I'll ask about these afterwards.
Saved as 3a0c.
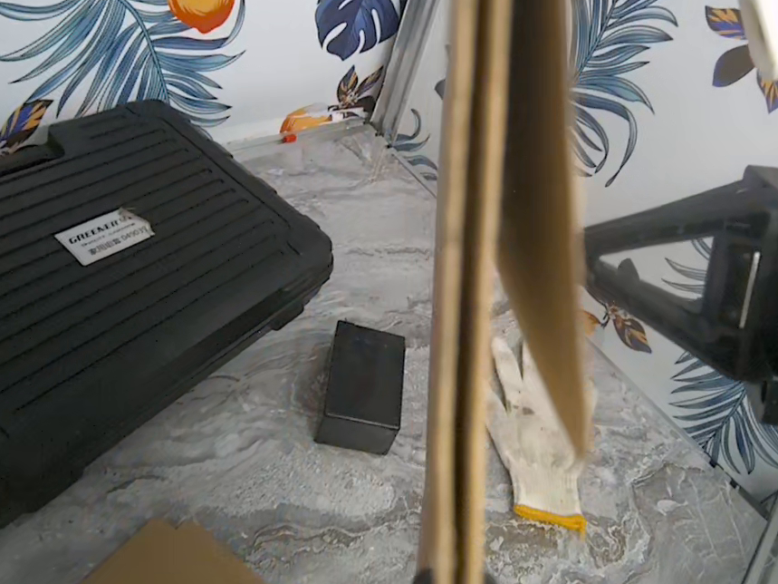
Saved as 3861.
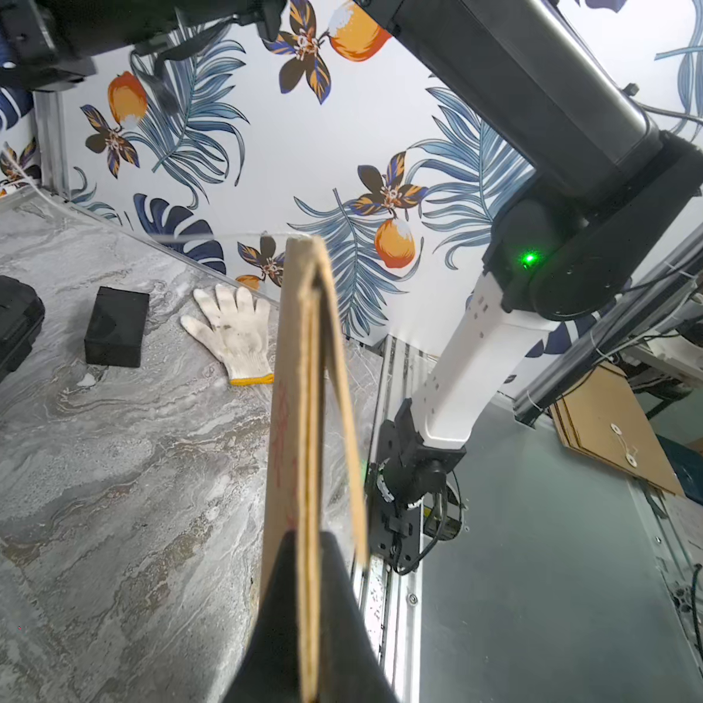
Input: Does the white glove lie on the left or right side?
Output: left
